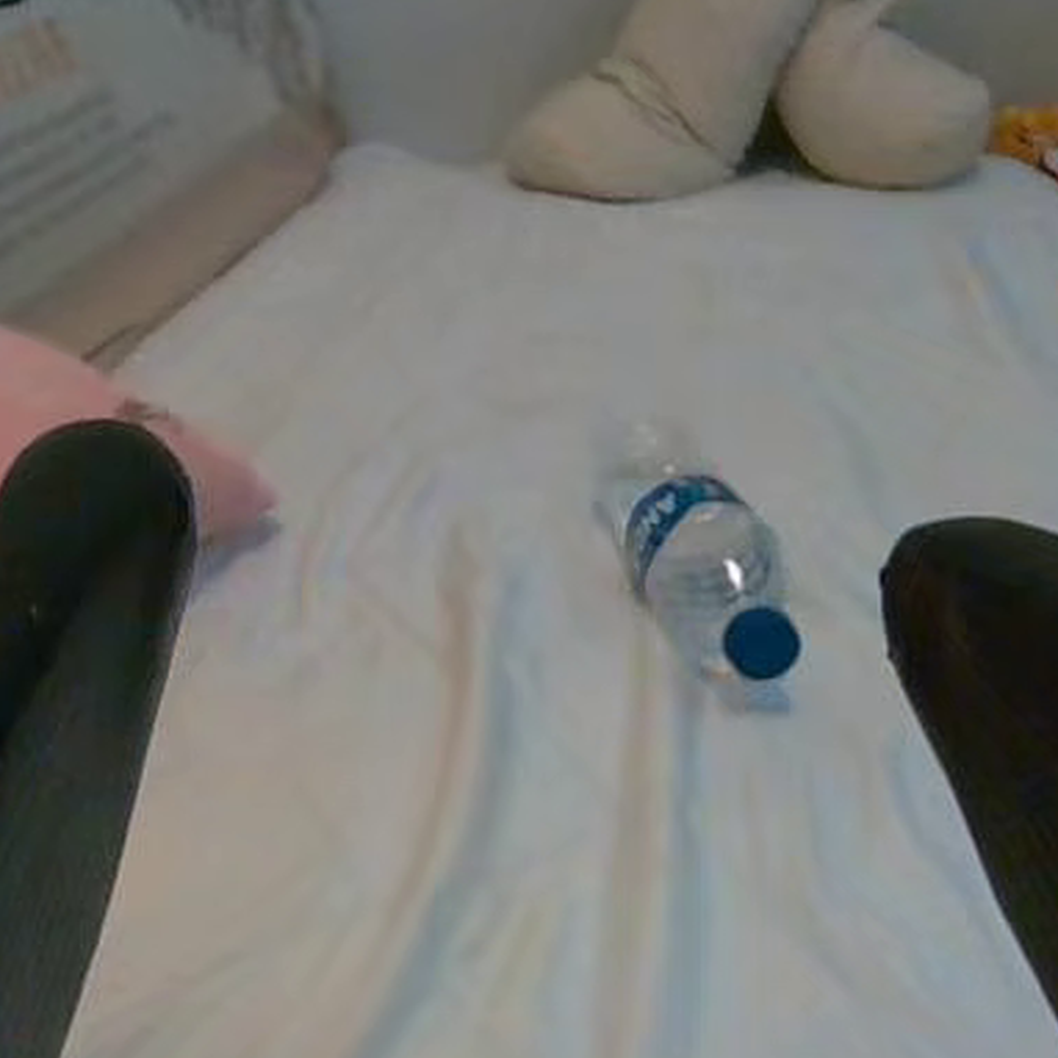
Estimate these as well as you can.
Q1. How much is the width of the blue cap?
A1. about 0.028 m

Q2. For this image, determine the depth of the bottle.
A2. about 0.490 m

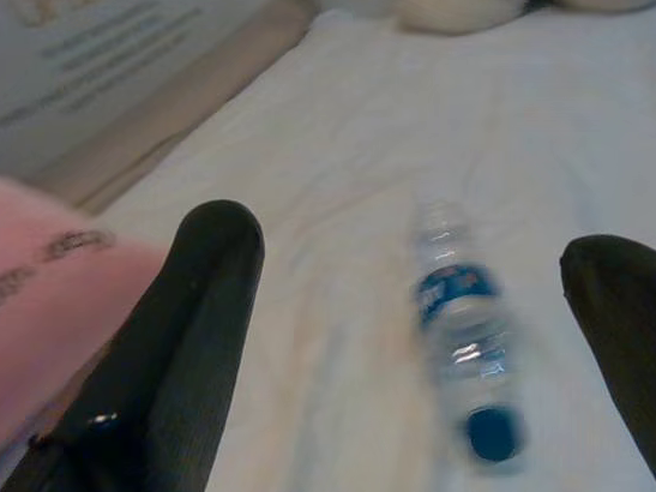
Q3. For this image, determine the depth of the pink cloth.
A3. about 0.320 m

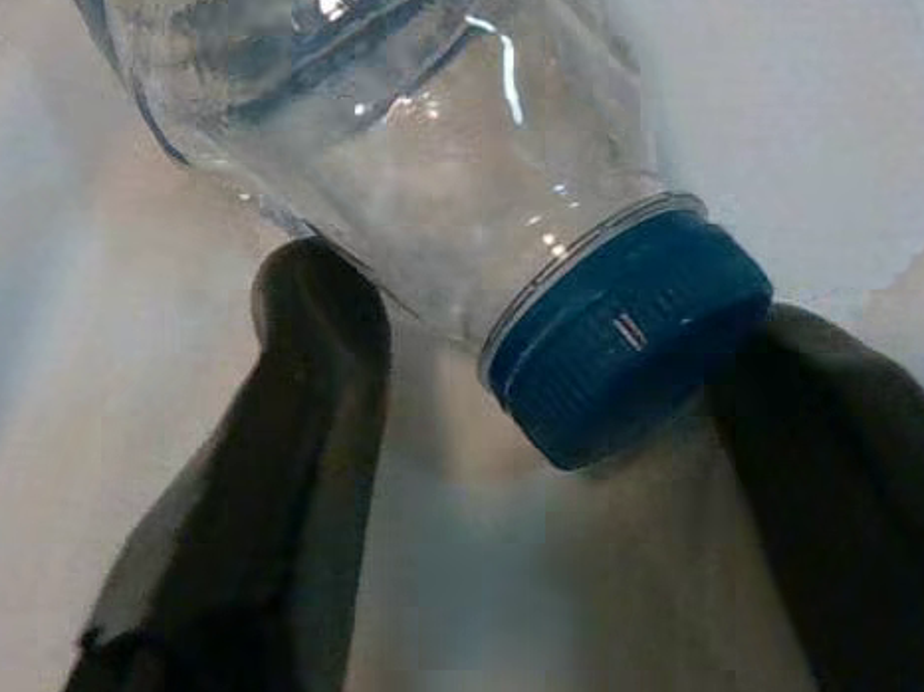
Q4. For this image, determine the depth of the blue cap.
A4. about 0.079 m

